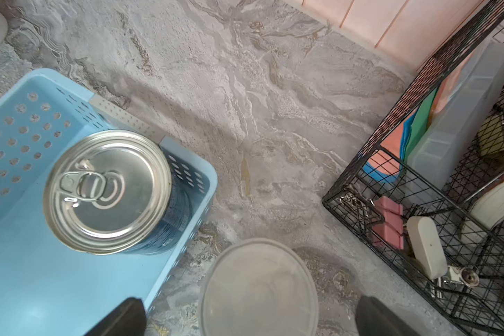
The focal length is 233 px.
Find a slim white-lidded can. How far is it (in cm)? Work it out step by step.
Location: (259, 310)
Opposite edges: (201, 333), (316, 288)
Apparent size = √((316 - 201)² + (333 - 288)²) = 123 px
Actual size ≈ 6.5 cm
Distance from the camera = focal length × actual size / apparent size = 233 × 6.5 / 123 = 12.3 cm
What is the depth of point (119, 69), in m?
0.333
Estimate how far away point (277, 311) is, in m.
0.127
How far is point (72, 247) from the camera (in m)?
0.157
